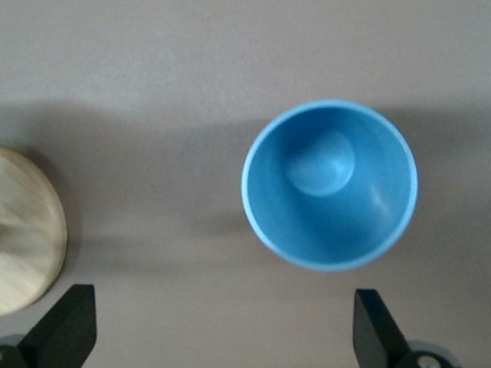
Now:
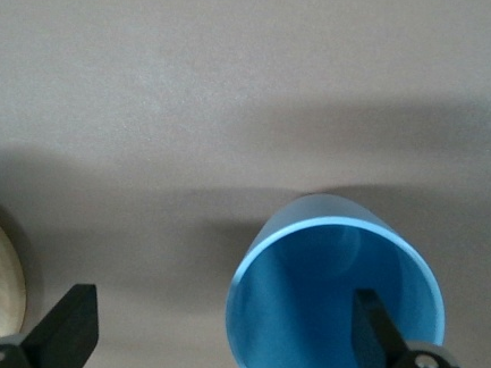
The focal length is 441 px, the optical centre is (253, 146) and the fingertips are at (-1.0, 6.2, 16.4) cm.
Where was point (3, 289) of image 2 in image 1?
[49, 225]
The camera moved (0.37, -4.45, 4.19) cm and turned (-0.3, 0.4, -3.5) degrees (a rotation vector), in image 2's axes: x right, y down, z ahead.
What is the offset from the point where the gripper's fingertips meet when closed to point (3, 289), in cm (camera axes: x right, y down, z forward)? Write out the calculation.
Same point in image 1: (49, 225)
Lens distortion: small
Without the rotation = (49, 225) rotated by (0.3, -0.4, 3.5) degrees = (41, 210)
Disparity in y = 210 - 289 = -79 px
Pixels from centre = 210 - 146 = 64 px
Depth = (focal length · move down - pixels from centre · move ahead) / disparity = (441 · (-4.45) - 64 · 4.19) / (-79) = (-1962.45 - 268.16) / (-79) = -2230.61 / (-79) = 28.2 cm
Right of the camera = (x - centre x) · depth / focal length = (3 - 253) · 28.2 / 441 = -16.0 cm
Down from the camera = (y - centre y) · depth / focal length = (289 - 146) · 28.2 / 441 = 9.1 cm
Offset = (right, down, depth) - fingertips = (-16.0, 9.1, 28.2) - (-1.0, 6.2, 16.4) = (-15.0, 2.9, 11.8) cm
Between the fingers? no
